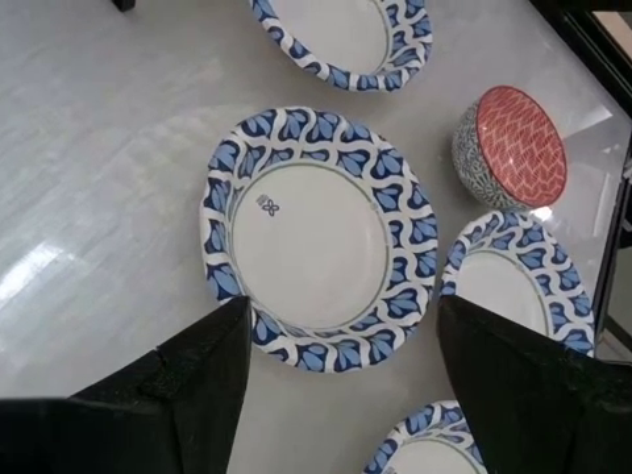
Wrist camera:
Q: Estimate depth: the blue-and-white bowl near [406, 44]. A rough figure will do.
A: 0.39 meters
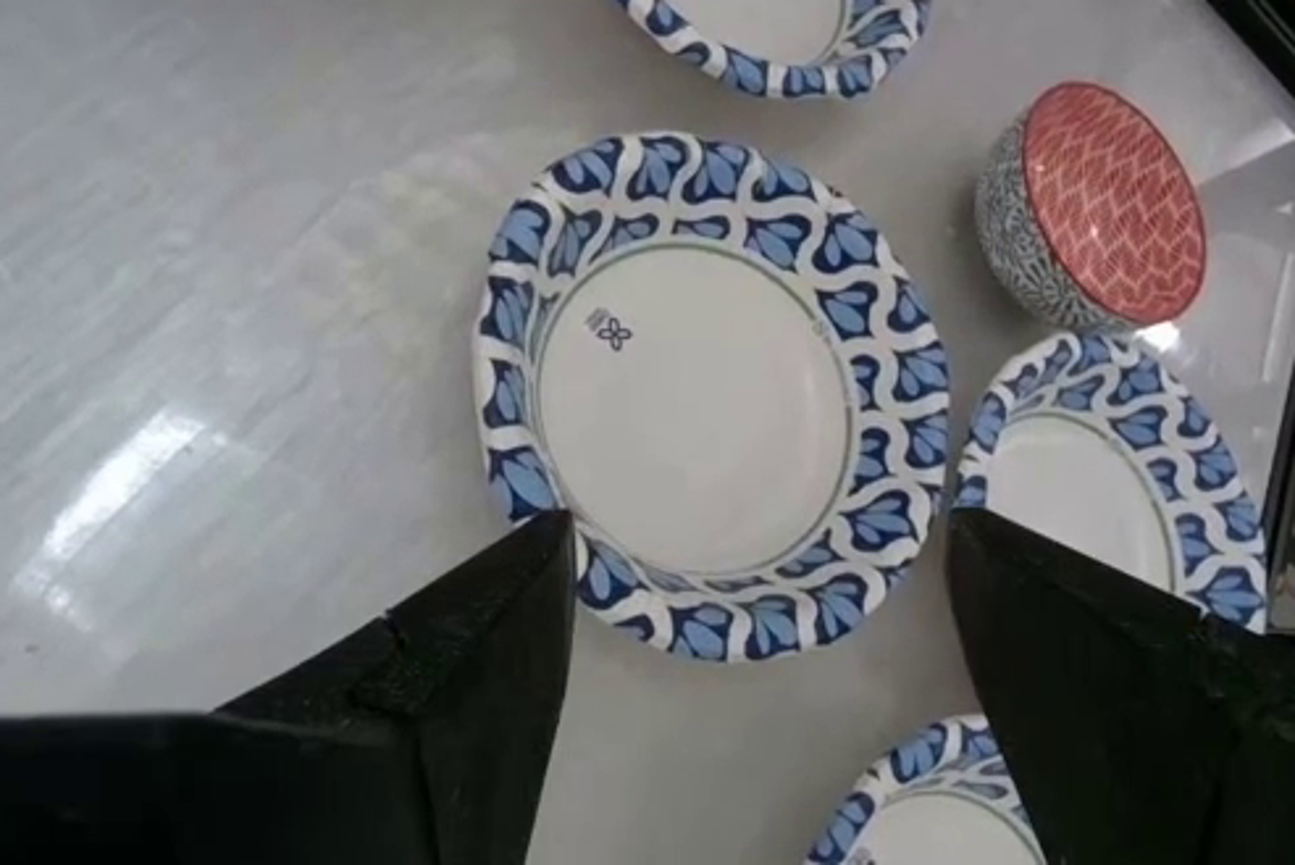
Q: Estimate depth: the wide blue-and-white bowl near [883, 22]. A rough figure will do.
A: 0.38 meters
